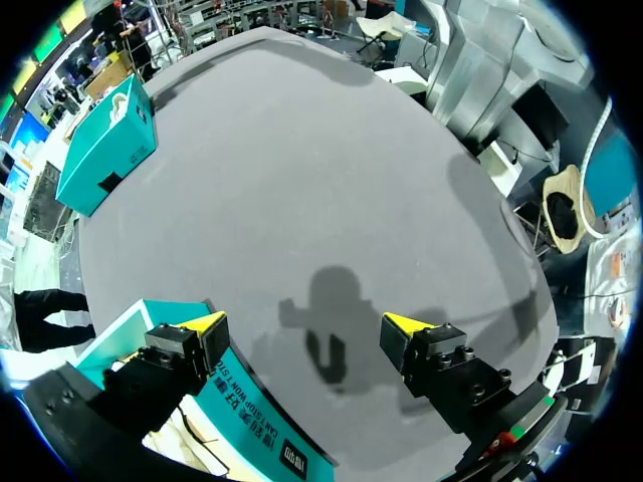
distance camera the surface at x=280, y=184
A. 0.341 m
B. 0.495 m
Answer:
A
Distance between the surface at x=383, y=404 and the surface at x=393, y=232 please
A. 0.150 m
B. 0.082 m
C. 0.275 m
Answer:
C
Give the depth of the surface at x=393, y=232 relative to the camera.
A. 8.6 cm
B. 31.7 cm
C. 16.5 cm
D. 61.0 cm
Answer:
B
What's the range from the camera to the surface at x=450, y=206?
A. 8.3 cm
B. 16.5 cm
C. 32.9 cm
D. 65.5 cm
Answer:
C
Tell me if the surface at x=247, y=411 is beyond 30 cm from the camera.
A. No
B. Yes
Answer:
A
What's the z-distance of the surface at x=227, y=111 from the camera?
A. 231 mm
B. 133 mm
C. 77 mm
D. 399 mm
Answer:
D
